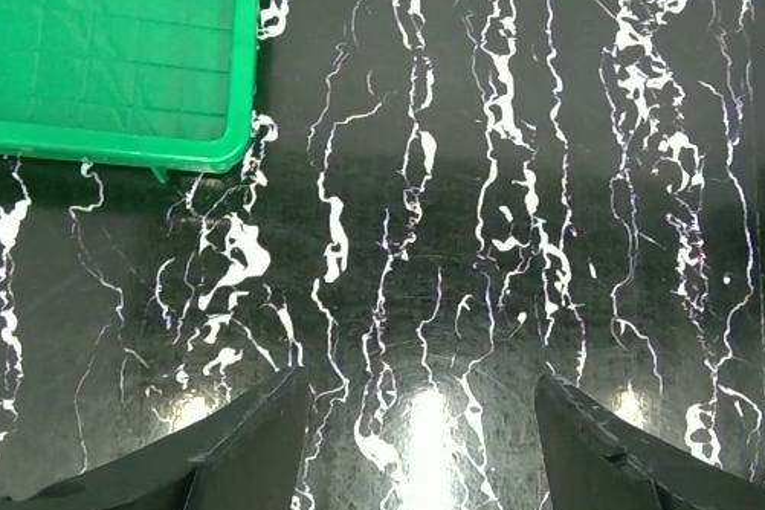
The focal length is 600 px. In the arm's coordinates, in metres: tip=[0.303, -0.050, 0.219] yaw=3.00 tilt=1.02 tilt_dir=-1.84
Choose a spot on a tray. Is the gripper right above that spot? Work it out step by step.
Tray: at (93, 48)
Going straight down, the gripper lands at: (350, 386)
Gap right in the picture: about -0.155 m
Gap up in the picture: about 0.192 m
Picture right, in the arm's axes = (cos(yaw), sin(yaw)) = (cos(3.00), sin(3.00)) = (-0.990, 0.141)
Picture up, in the arm's axes = (-sin(yaw), cos(yaw)) = (-0.141, -0.990)
Move = gap right * picture right + gap up * picture up = -0.155 * (-0.990, 0.141) + 0.192 * (-0.141, -0.990) = (0.126, -0.212) m
Target = tip + move = (0.303, -0.050) + (0.126, -0.212) = (0.429, -0.262) m
Distance to move = sqrt(0.126^2 + (-0.212)^2) = 0.247 m
Lined up (within 0.02 m)? 0.247 >= 0.02, so no
